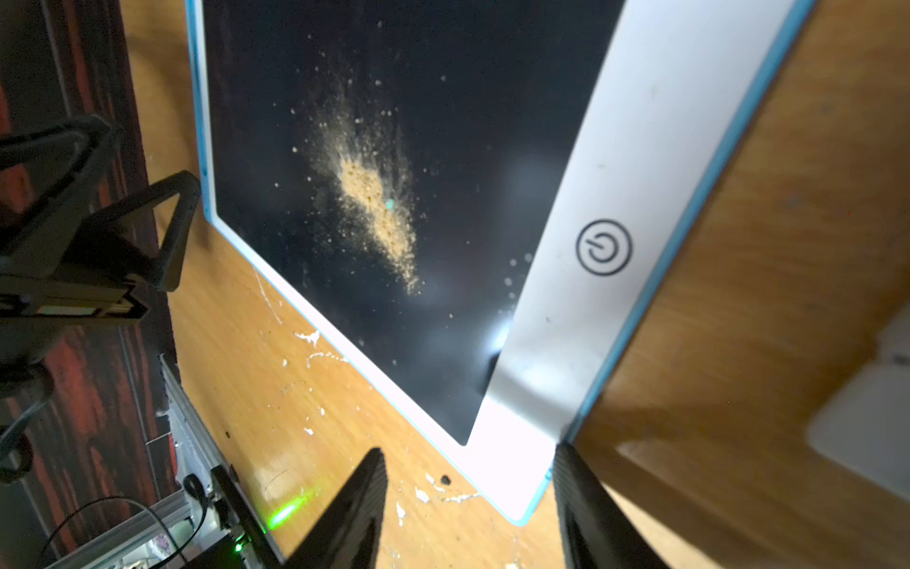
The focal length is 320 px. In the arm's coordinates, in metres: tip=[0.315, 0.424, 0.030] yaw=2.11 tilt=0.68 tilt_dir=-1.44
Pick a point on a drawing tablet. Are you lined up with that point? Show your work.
Drawing tablet: pixel (467, 149)
Going straight down, the gripper lands at: (496, 425)
Offset right in the image ≈ -0.010 m
Offset up in the image ≈ 0.085 m
Image right, in the arm's axes = (cos(yaw), sin(yaw)) = (cos(2.11), sin(2.11)) = (-0.513, 0.858)
Image up, in the arm's axes = (-sin(yaw), cos(yaw)) = (-0.858, -0.513)
Move = offset right · image right + offset up · image up = -0.010 · (-0.513, 0.858) + 0.085 · (-0.858, -0.513) = (-0.068, -0.052) m
Goal = tip + move = (0.315, 0.424) + (-0.068, -0.052) = (0.247, 0.372) m
Length of the move = √((-0.068)² + (-0.052)²) = 0.086 m
Lined up (within 0.02 m)? 0.086 ≥ 0.02, so no
